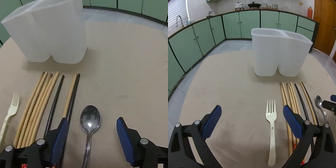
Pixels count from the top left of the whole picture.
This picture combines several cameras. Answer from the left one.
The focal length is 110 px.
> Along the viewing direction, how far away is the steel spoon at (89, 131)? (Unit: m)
About 0.139 m from the camera.
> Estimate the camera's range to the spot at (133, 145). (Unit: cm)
The depth is 7.1 cm.
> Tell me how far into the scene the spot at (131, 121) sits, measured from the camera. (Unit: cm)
That's 13.8 cm.
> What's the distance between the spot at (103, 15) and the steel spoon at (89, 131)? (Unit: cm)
Somewhere around 165.1 cm.
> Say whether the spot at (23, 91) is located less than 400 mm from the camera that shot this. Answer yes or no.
yes
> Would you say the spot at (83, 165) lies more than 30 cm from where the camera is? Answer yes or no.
no
